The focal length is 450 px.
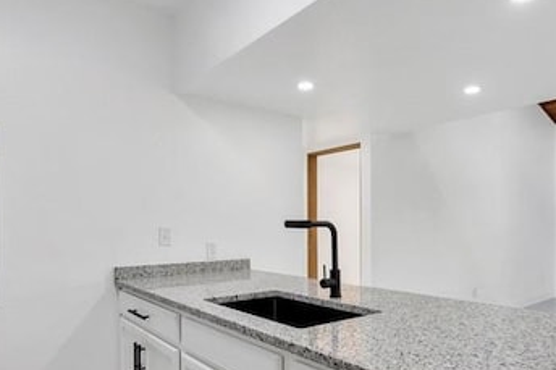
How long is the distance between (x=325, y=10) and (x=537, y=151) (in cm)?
605

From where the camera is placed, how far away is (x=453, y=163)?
523 centimetres

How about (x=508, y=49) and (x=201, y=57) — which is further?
(x=201, y=57)

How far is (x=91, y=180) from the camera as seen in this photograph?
2.64 metres

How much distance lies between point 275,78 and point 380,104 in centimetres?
103

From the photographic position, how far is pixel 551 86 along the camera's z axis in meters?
2.80

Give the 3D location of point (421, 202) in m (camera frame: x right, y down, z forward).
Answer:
(1.59, 0.21, 4.79)

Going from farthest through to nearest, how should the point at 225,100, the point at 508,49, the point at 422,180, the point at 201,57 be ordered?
the point at 422,180
the point at 225,100
the point at 201,57
the point at 508,49

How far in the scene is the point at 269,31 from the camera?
208 centimetres

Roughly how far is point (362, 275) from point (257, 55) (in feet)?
8.61

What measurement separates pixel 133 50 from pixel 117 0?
0.94 feet

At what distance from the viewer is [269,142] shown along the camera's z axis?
3.39 m

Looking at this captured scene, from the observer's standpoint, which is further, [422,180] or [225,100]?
[422,180]

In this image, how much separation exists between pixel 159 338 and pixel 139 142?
4.13ft

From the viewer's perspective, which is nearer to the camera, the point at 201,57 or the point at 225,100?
the point at 201,57

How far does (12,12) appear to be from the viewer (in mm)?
2534

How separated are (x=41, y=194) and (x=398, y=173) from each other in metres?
3.26

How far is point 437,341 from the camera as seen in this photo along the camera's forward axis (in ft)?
3.80

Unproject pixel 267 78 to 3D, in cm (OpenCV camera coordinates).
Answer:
(-5, -61, 270)

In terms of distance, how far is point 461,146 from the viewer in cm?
537

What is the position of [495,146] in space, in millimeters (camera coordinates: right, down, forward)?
(2939, -509, 5842)

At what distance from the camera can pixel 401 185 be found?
4.60 m

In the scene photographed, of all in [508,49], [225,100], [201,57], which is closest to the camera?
[508,49]
